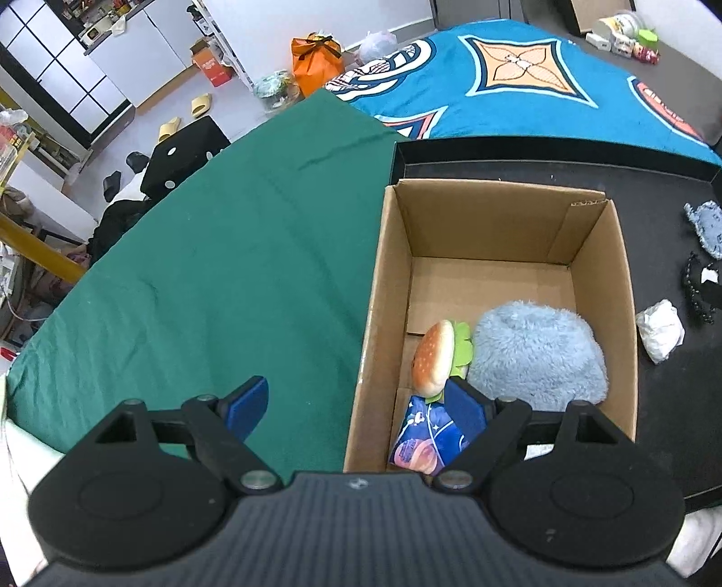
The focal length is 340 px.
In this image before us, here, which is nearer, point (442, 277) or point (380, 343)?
point (380, 343)

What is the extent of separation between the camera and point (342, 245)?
319mm

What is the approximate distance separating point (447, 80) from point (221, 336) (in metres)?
0.422

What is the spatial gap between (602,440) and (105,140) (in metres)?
3.049

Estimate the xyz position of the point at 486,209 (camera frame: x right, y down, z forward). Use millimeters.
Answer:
(83, -59, 201)

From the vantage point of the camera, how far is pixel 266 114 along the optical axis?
1.161m

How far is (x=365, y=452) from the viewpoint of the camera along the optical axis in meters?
0.167

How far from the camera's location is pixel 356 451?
0.152m

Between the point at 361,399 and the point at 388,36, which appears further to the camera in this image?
the point at 388,36

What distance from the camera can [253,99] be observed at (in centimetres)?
126.2

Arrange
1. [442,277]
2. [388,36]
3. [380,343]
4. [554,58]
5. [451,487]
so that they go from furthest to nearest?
[388,36]
[554,58]
[442,277]
[380,343]
[451,487]

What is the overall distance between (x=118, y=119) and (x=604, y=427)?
314.8 cm

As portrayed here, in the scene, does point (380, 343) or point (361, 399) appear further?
point (380, 343)

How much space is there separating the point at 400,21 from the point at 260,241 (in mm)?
1409

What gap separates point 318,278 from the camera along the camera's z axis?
31.3 cm

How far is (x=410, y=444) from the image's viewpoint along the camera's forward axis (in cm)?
19.7

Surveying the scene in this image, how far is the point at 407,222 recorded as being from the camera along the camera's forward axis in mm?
232

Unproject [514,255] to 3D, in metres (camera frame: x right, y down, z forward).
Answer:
(0.122, -0.035, 0.239)

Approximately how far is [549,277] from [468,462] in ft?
0.711

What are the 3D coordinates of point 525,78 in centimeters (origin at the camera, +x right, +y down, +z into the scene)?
(22.3, -29.5, 33.3)

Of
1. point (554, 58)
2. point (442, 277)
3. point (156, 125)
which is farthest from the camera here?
point (156, 125)

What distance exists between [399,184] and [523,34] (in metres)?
0.463

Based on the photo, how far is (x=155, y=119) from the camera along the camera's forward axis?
1.625 meters
